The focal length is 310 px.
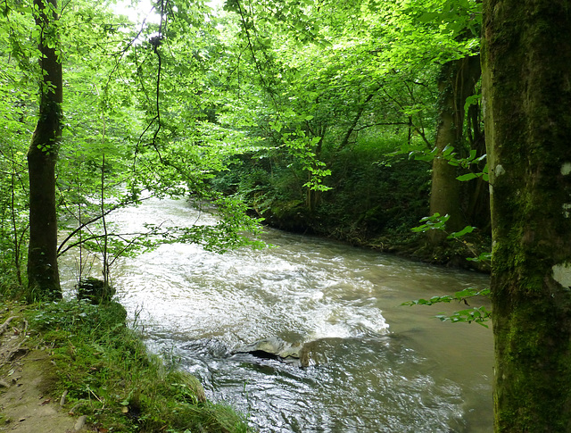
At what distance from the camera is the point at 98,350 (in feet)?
11.1

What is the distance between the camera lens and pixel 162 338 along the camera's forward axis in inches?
211

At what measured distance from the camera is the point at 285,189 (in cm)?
1591

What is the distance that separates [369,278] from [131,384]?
7008mm

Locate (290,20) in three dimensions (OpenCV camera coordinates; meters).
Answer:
(0.06, -2.21, 3.51)

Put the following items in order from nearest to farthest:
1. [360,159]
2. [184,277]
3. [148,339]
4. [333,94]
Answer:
1. [148,339]
2. [184,277]
3. [333,94]
4. [360,159]

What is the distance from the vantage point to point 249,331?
5750mm

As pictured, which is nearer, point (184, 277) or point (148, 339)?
point (148, 339)

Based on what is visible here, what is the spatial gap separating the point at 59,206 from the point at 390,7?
9409 mm

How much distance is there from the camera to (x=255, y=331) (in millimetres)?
5750

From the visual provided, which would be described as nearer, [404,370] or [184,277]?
[404,370]

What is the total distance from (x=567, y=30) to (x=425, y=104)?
13.0 metres

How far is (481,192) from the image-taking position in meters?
10.5

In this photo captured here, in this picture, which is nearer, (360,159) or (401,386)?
(401,386)

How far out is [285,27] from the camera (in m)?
3.75

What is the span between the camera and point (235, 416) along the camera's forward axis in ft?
10.1

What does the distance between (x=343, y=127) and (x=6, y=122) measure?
12.1 m

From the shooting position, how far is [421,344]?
204 inches

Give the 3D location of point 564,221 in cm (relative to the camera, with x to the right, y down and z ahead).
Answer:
(87, 2, 97)

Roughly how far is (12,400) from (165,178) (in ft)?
10.9

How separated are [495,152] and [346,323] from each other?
5.45 metres

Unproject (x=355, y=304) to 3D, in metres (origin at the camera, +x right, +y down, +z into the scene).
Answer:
(1.57, 1.98, 6.98)

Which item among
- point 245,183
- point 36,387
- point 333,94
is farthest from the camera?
point 245,183
